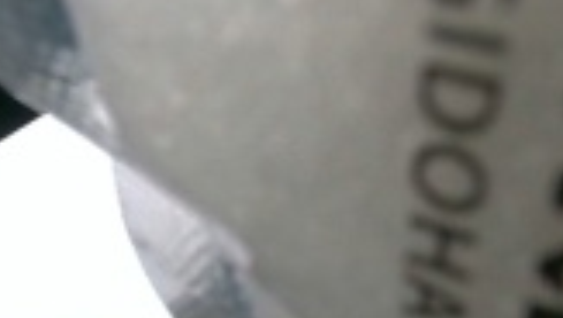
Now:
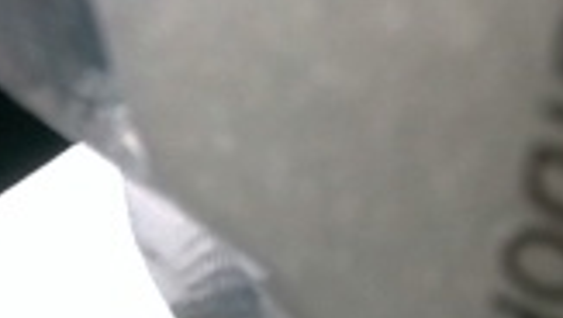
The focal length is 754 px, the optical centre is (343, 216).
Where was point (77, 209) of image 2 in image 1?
[67, 164]
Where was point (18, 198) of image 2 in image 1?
[8, 152]
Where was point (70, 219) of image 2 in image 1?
[59, 175]
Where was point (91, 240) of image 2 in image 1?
[79, 196]
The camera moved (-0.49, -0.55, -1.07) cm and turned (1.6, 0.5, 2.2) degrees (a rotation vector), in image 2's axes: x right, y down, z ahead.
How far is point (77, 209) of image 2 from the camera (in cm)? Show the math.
Same point in image 1: (67, 164)
Lens distortion: small
With the camera's turn undone = (67, 164) rotated by (-1.6, -0.5, -2.2) degrees = (58, 196)
Disparity in x = 58 - 77 = -19 px
Pixels from centre = 58 - 343 = -285 px
Depth = (focal length × move right - pixels from centre × move ahead) / disparity = (754 × (-0.49) - (-285) × (-1.07)) / (-19) = (-369.46 - 304.95) / (-19) = -674.41 / (-19) = 35.5 cm
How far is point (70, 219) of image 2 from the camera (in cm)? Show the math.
Same point in image 1: (59, 175)
Lens distortion: small
With the camera's turn undone = (59, 175) rotated by (-1.6, -0.5, -2.2) degrees = (51, 207)
Disparity in x = 51 - 70 = -19 px
Pixels from centre = 51 - 343 = -292 px
Depth = (focal length × move right - pixels from centre × move ahead) / disparity = (754 × (-0.49) - (-292) × (-1.07)) / (-19) = (-369.46 - 312.44) / (-19) = -681.9 / (-19) = 35.9 cm
